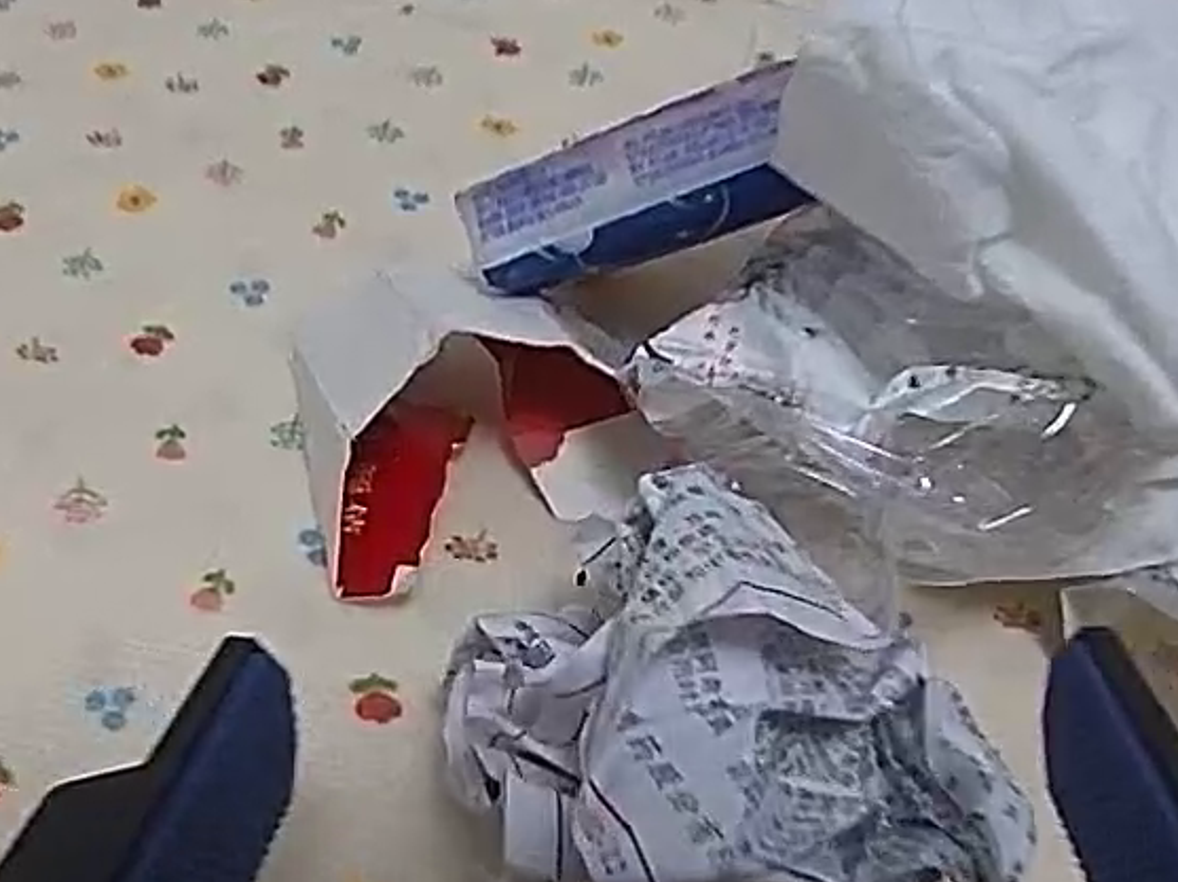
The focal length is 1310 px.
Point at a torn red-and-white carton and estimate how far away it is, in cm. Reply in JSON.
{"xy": [411, 447], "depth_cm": 20.3}
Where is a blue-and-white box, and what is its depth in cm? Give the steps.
Location: (622, 204)
Opposite edges: (613, 124), (664, 257)
Span in pixels = √((664 - 613)² + (257 - 124)²) = 142 px
True span ≈ 2.2 cm
Depth = focal length × true span / span in pixels = 1310 × 2.2 / 142 = 20.3 cm
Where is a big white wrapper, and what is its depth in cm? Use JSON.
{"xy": [1088, 172], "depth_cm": 15.9}
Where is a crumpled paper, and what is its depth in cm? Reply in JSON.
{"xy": [728, 764], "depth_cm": 11.1}
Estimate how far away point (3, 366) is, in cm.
20.2
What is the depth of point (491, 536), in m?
0.200
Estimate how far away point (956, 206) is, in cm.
15.9
